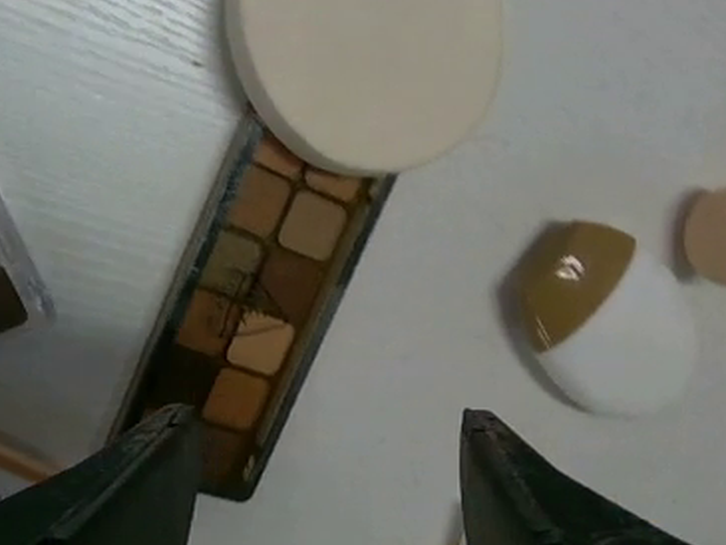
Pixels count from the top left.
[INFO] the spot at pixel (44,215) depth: 8.9 in.
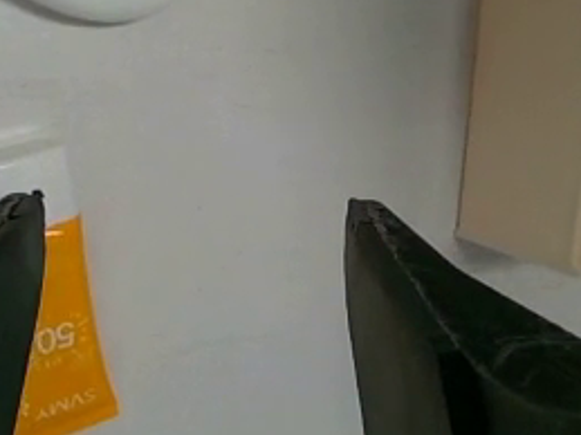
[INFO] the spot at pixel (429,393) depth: 3.5 in.
